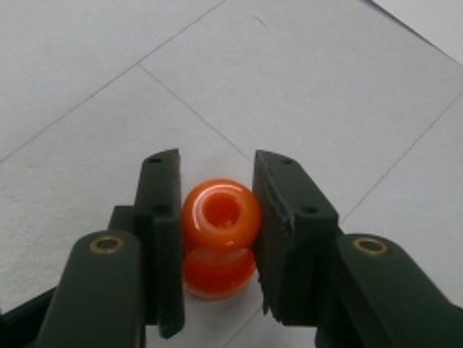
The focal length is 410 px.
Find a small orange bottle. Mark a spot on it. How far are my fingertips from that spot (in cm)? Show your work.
Where the fingertips would meet: at (206, 207), depth: about 10.8 cm
Small orange bottle: at (219, 217), depth: about 10.6 cm
Forward = object depth - fingertip depth = 10.6 - 10.8 = -0.2 cm
Right of the fingertips: about 0.3 cm
Down from the fingertips: about 0.3 cm
Straight-line distance = sqrt(forward^2 + right^2 + down^2) = sqrt((-0.2)^2 + 0.3^2 + 0.3^2) = 0.5 cm
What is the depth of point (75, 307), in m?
0.062
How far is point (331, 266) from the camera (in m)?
0.079
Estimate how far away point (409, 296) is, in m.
0.064
